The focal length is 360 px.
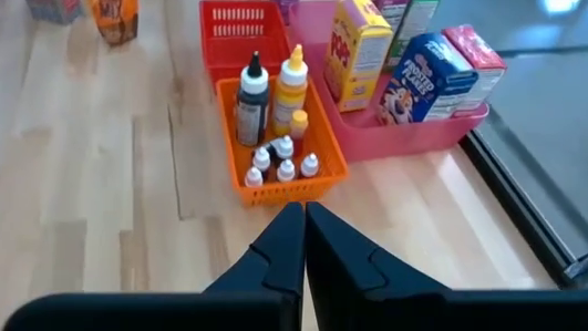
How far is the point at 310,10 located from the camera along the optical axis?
0.523 m

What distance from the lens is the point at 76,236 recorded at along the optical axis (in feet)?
1.100

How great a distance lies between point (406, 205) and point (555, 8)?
309.9 centimetres

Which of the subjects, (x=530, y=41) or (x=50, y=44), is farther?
(x=530, y=41)

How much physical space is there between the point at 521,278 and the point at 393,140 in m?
0.191

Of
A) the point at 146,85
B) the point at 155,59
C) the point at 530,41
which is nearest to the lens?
the point at 146,85

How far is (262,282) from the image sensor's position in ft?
0.200

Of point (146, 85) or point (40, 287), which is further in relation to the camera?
point (146, 85)

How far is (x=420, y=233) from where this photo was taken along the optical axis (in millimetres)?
393

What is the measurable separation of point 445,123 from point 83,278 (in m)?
0.400

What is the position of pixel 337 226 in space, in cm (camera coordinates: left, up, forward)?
(-1.0, -1.5, 8.8)

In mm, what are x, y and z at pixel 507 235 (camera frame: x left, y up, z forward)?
(-234, -77, 406)

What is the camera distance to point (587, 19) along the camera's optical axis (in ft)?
8.594

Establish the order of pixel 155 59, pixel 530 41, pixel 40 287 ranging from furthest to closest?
1. pixel 530 41
2. pixel 155 59
3. pixel 40 287

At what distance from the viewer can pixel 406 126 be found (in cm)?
39.9

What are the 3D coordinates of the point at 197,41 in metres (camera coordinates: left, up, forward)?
(0.146, 0.188, 0.534)

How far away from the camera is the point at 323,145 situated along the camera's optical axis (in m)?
0.388

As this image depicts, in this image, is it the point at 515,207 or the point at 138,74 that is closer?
the point at 515,207

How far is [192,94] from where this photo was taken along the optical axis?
467 mm

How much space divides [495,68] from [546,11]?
2.919 meters

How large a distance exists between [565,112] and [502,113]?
381 mm

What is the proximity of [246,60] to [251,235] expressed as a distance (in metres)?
0.274

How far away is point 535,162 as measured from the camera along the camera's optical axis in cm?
170.0
